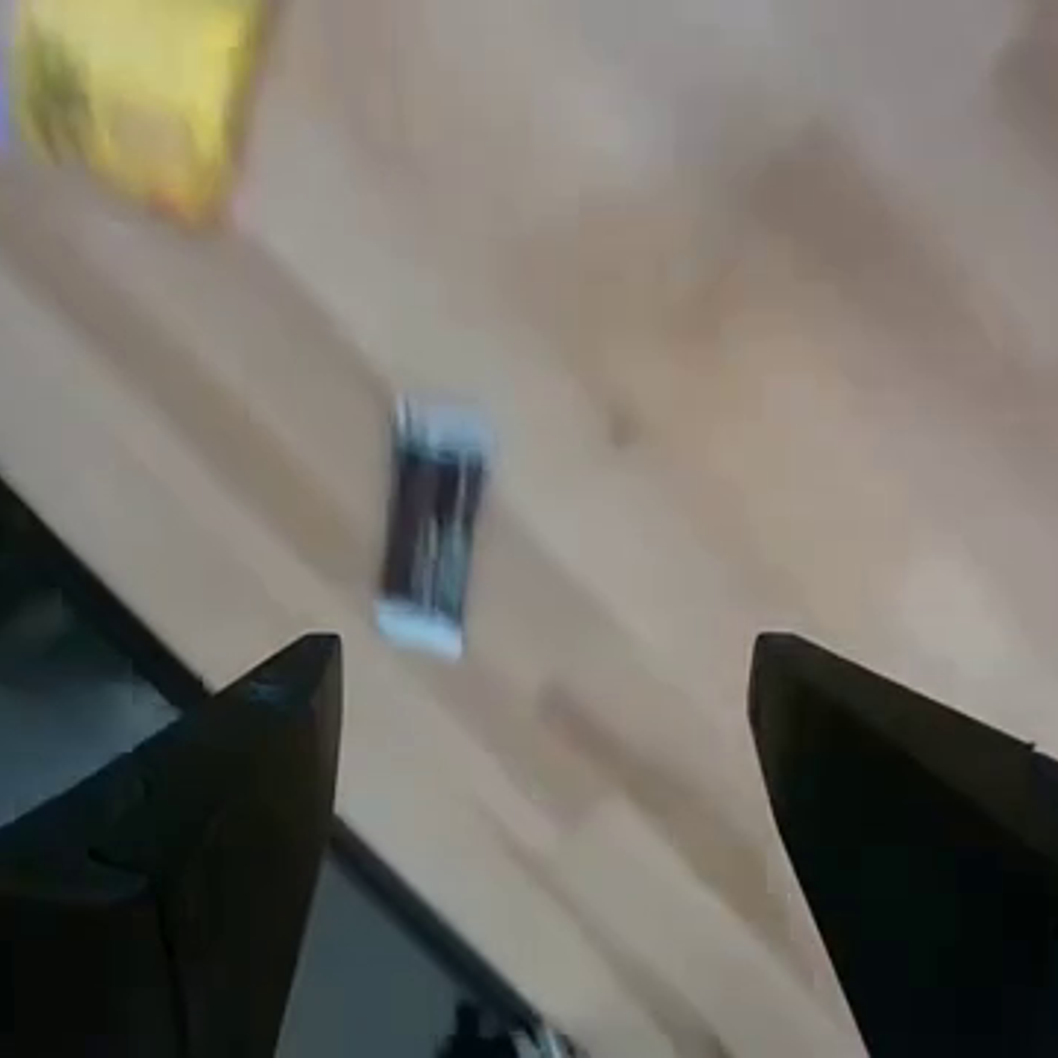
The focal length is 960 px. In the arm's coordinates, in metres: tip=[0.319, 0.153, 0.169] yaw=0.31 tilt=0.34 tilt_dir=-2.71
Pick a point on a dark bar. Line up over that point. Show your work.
Dark bar: pixel (433, 530)
Going straight down, the gripper lands at: (736, 357)
Offset right in the picture: about -0.086 m
Offset up in the picture: about -0.060 m
Picture right, in the arm's axes = (cos(yaw), sin(yaw)) = (cos(0.31), sin(0.31)) = (0.952, 0.305)
Picture up, in the arm's axes = (-sin(yaw), cos(yaw)) = (-0.305, 0.952)
Move = offset right * picture right + offset up * picture up = -0.086 * (0.952, 0.305) + (-0.060) * (-0.305, 0.952) = (-0.064, -0.083) m
Target = tip + move = (0.319, 0.153) + (-0.064, -0.083) = (0.255, 0.070) m
Distance to move = sqrt((-0.064)^2 + (-0.083)^2) = 0.105 m
Already lined up (within 0.02 m)? 0.105 >= 0.02, so no
